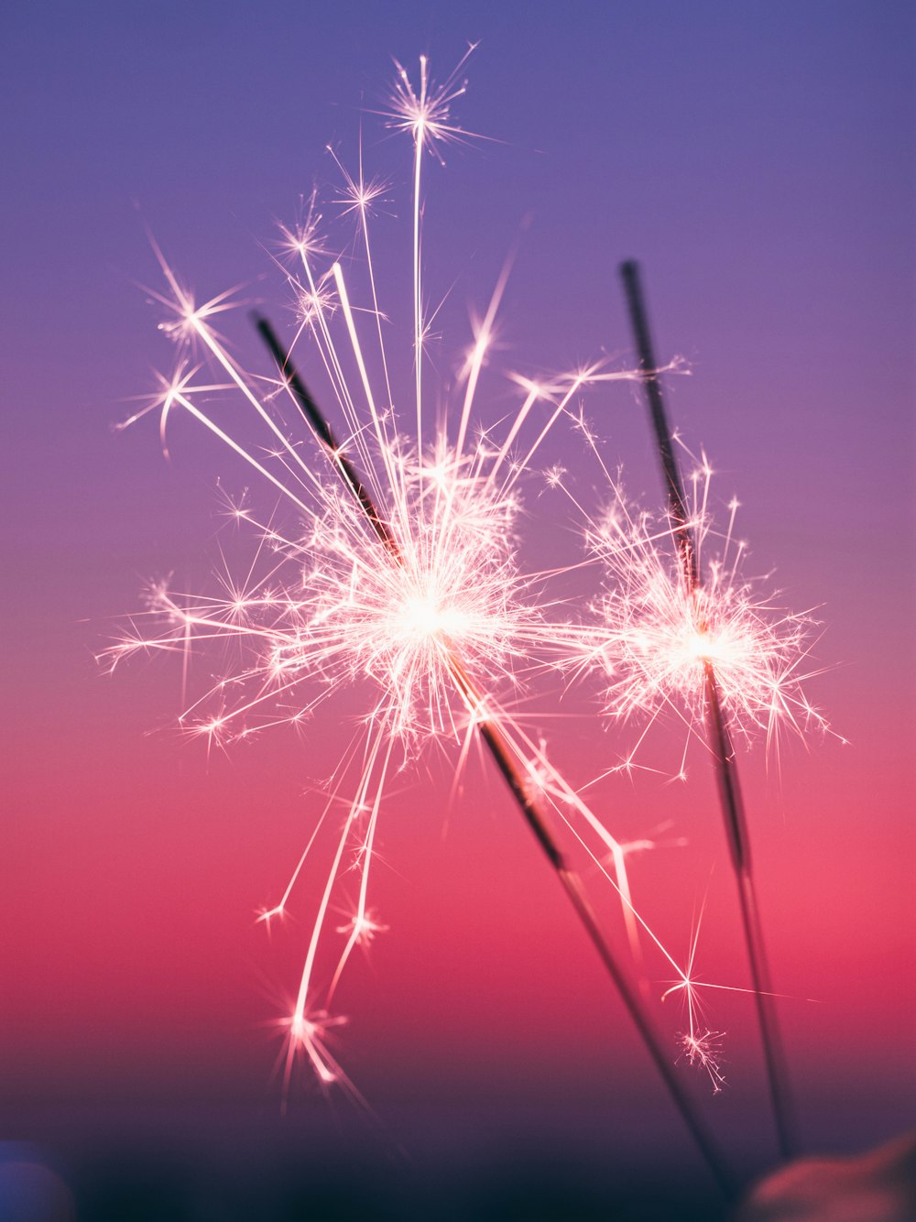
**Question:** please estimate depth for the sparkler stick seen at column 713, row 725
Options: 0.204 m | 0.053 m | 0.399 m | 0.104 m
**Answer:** 0.204 m

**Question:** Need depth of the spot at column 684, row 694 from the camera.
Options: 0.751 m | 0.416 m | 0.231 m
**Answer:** 0.231 m

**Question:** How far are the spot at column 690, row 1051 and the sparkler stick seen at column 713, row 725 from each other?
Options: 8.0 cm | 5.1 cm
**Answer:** 8.0 cm

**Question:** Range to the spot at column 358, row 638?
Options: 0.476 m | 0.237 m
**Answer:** 0.237 m

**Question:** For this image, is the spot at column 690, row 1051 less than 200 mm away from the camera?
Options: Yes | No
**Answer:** No

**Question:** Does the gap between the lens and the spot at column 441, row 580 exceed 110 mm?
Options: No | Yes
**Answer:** Yes

